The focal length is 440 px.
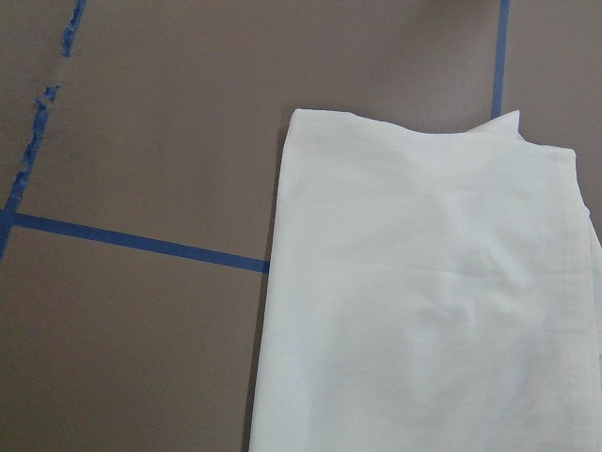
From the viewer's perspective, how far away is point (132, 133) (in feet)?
1.199

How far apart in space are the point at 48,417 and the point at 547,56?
55.7 cm

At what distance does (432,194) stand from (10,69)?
1.233ft

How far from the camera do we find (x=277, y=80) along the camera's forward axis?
0.396 metres

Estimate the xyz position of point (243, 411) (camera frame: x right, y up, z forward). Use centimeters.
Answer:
(-4.5, -14.1, 33.8)

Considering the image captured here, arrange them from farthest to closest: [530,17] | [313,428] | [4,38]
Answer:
[530,17]
[4,38]
[313,428]

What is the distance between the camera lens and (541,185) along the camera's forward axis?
421 mm

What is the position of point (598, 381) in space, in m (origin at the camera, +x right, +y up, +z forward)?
(0.265, -0.136, 0.387)

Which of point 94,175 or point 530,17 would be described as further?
point 530,17

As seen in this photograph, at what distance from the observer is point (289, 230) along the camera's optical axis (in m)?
0.369

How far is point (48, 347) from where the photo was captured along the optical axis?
1.063 feet

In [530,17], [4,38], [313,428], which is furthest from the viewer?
[530,17]

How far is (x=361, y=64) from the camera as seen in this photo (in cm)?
41.4

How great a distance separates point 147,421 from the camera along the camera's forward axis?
0.325 metres

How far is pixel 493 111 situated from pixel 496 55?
0.063 metres

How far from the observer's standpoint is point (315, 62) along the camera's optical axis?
406mm

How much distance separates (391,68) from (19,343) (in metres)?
0.391

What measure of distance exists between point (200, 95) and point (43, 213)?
0.159 m

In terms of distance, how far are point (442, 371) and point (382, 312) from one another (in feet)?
0.230

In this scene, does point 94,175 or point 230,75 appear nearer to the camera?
point 94,175

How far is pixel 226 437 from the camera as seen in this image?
332 millimetres

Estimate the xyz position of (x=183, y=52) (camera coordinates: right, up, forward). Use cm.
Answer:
(-10.4, 15.6, 38.7)

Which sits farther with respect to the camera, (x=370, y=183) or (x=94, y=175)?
(x=370, y=183)
